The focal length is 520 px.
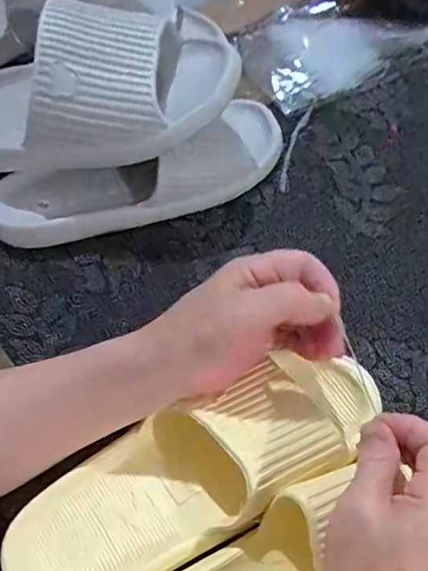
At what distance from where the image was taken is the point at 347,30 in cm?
63.0

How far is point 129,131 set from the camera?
1.420 feet

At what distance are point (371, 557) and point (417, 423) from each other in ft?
0.256

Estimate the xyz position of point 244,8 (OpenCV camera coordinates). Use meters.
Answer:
(0.035, -0.302, 0.671)

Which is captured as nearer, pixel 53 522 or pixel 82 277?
pixel 53 522

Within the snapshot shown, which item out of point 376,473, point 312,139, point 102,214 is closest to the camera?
point 376,473

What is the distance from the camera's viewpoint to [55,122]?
0.434m

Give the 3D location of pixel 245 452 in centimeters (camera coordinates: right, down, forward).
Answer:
(1.8, 9.9, 29.5)

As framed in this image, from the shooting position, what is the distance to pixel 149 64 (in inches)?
16.57

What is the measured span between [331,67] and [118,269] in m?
0.318

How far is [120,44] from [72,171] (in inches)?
3.97

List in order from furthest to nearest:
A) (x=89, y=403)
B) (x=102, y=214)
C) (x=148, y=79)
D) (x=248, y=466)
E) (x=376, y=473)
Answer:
(x=102, y=214) > (x=148, y=79) > (x=89, y=403) > (x=248, y=466) > (x=376, y=473)

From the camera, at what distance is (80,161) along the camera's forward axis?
45.5 centimetres

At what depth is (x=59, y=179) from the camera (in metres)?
0.469

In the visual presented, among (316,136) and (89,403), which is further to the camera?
(316,136)

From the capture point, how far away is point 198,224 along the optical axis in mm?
487

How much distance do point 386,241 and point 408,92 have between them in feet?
0.652

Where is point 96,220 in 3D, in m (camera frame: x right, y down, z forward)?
(-0.100, -0.050, 0.469)

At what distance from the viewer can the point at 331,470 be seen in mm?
318

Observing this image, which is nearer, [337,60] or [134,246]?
[134,246]

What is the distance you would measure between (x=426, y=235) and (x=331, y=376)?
0.614ft

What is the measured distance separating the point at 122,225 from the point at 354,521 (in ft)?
1.051

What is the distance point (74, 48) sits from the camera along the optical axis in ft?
1.405
